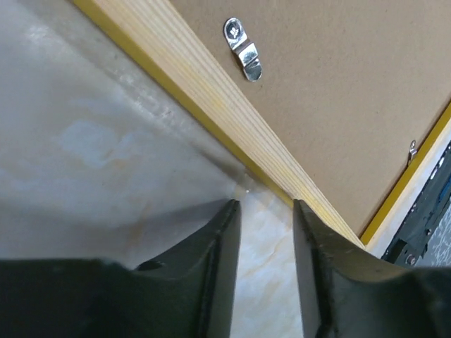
distance camera the board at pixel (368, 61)
17.2 centimetres
How far apart are the fingertips and the metal clip at pixel (243, 48)?
7.4 centimetres
Determine if the board is positioned left of the end effector.
no
